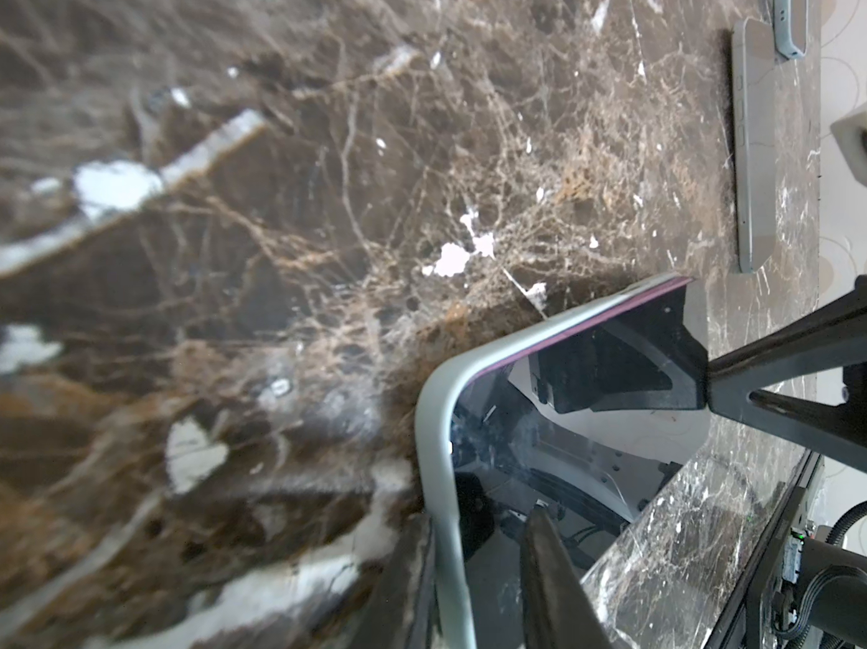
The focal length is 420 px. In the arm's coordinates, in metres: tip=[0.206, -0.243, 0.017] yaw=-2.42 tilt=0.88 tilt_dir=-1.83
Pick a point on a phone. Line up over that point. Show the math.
Phone: at (752, 45)
Spot straight below the gripper: (471, 541)
Gap right in the image ≈ 0.236 m
Gap up in the image ≈ 0.192 m
Image right, in the arm's axes = (cos(yaw), sin(yaw)) = (cos(-2.42), sin(-2.42)) = (-0.751, -0.661)
Image up, in the arm's axes = (-sin(yaw), cos(yaw)) = (0.661, -0.751)
Move = gap right * image right + gap up * image up = 0.236 * (-0.751, -0.661) + 0.192 * (0.661, -0.751) = (-0.050, -0.300) m
Target = tip + move = (0.206, -0.243) + (-0.050, -0.300) = (0.156, -0.543) m
Distance to move = sqrt((-0.050)^2 + (-0.300)^2) = 0.304 m
Lined up already (within 0.02 m)? 0.304 >= 0.02, so no
